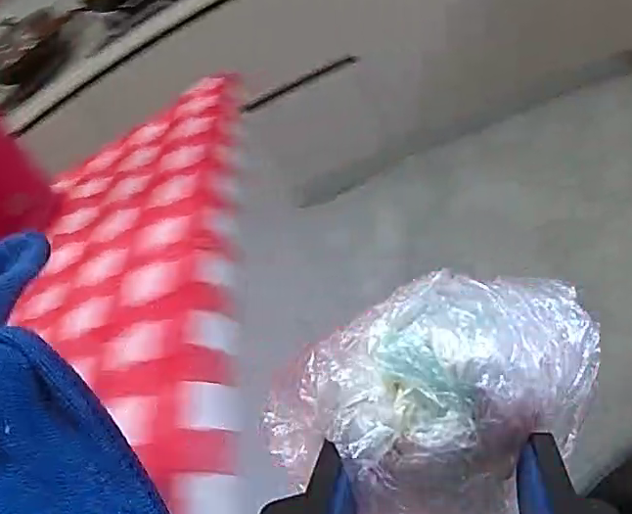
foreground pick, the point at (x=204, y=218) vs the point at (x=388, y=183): the point at (x=204, y=218)
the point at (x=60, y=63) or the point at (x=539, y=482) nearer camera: the point at (x=539, y=482)
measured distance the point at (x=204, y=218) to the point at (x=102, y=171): 0.249 meters
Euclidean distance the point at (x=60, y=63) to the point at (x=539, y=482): 2.137 meters
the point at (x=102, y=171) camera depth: 0.605 meters
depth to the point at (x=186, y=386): 0.296 meters
